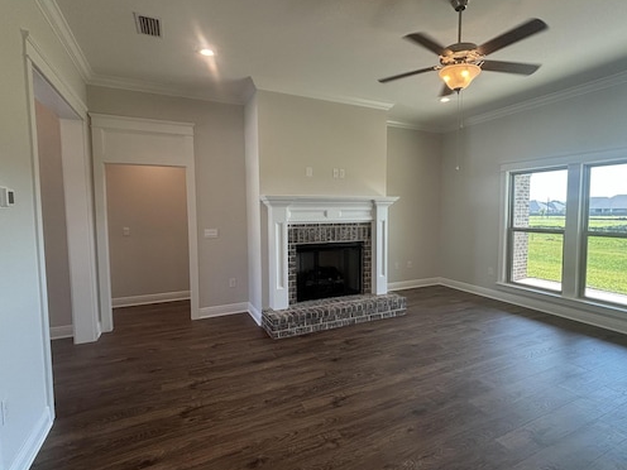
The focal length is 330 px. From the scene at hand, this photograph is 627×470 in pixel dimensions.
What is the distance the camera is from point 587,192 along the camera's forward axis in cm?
405

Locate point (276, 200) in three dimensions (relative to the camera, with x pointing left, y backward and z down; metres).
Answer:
(0.42, -3.95, -0.41)

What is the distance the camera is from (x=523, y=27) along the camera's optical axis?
1883mm

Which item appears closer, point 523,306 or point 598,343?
point 598,343

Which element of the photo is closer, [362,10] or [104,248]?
[362,10]

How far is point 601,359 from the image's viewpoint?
3.00 meters

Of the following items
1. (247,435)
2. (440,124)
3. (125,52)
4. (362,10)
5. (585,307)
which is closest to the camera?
(247,435)

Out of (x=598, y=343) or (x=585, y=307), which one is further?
(x=585, y=307)

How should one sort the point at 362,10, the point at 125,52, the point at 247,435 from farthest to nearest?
1. the point at 125,52
2. the point at 362,10
3. the point at 247,435

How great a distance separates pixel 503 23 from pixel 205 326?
173 inches

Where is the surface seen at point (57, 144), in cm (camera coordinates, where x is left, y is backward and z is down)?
(277, -379, -99)

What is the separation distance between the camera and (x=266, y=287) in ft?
13.8

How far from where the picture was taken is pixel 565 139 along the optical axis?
4.18 m

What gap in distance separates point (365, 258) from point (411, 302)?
1.14 metres

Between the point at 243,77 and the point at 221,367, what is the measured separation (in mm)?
3153

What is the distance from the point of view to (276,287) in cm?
409

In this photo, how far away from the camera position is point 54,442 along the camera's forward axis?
7.12 feet

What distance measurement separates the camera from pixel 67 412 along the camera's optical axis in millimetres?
2488

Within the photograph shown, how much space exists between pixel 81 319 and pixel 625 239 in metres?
6.34

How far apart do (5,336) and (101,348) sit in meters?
2.03

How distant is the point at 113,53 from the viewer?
337 cm

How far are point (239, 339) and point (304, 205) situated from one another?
176cm

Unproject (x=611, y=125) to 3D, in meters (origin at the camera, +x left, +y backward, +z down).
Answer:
(-3.57, -3.71, -1.31)
